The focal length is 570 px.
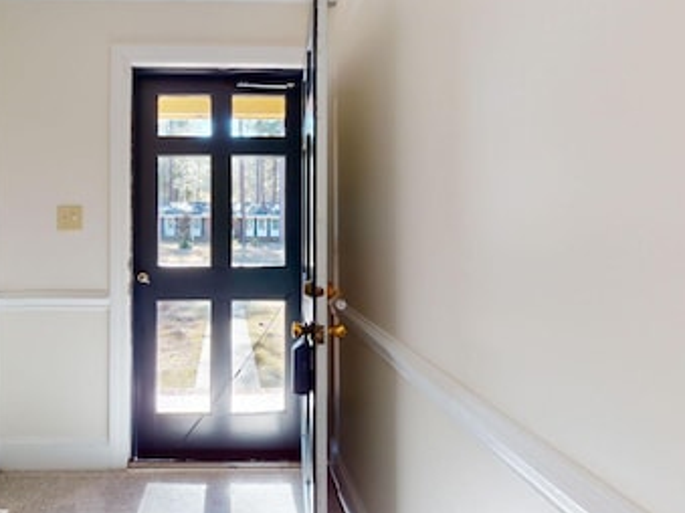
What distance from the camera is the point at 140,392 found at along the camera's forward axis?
291 cm

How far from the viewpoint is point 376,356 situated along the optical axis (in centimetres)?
206

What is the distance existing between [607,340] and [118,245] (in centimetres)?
234

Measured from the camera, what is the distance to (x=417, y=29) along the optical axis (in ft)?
5.11

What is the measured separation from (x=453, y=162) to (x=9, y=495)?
243 centimetres

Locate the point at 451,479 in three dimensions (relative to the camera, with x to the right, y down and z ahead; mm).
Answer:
(230, 501, 1412)

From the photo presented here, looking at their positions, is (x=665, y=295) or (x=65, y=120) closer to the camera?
(x=665, y=295)

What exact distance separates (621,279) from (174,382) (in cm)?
254

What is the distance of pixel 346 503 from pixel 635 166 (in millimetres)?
2143

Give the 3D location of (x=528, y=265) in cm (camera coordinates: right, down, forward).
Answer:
(30, 1, 105)

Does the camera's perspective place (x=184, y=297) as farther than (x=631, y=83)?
Yes

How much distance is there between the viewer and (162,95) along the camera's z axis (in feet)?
9.20

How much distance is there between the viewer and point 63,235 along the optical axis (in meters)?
2.65

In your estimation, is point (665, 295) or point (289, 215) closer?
point (665, 295)

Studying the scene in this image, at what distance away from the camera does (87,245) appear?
2.67 metres

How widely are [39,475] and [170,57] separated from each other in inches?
84.0

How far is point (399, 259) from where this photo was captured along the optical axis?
5.82 feet

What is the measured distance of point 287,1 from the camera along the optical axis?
2760 millimetres

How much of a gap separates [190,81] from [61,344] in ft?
4.86

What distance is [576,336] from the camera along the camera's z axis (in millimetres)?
919

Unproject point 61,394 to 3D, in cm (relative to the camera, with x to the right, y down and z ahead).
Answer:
(-139, 69, 269)
